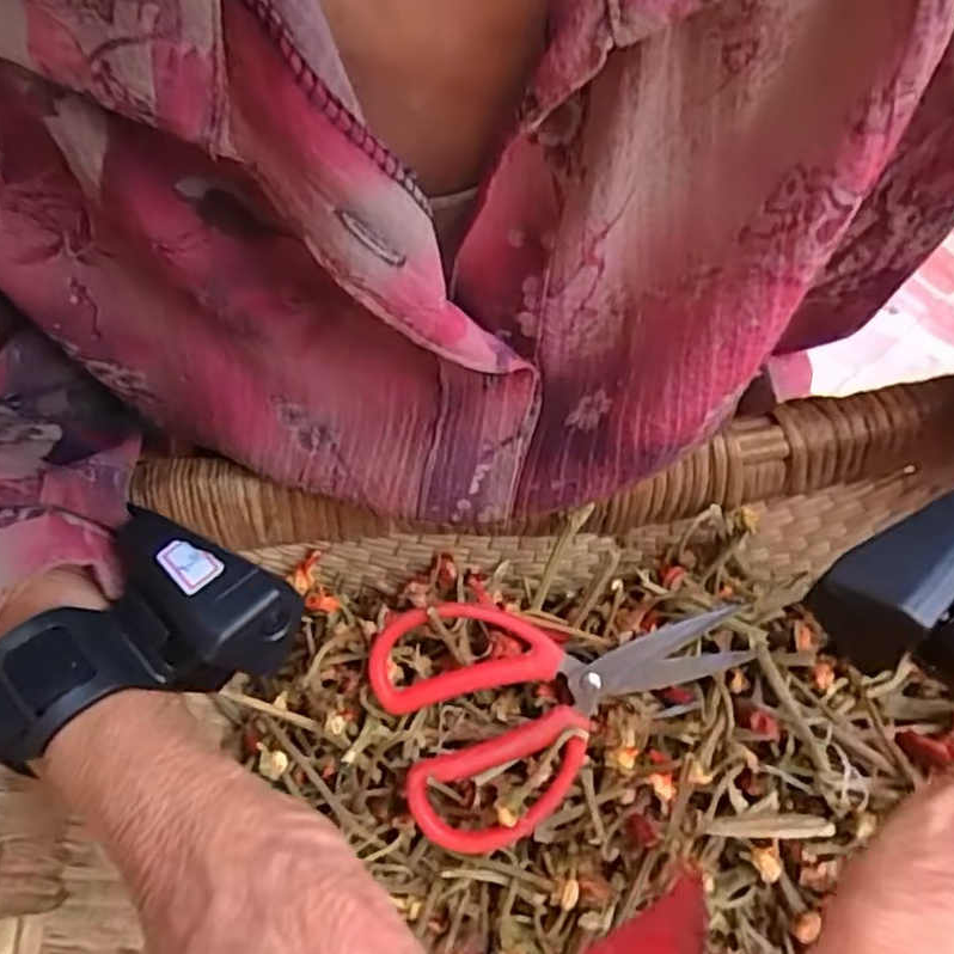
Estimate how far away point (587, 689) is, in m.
0.279
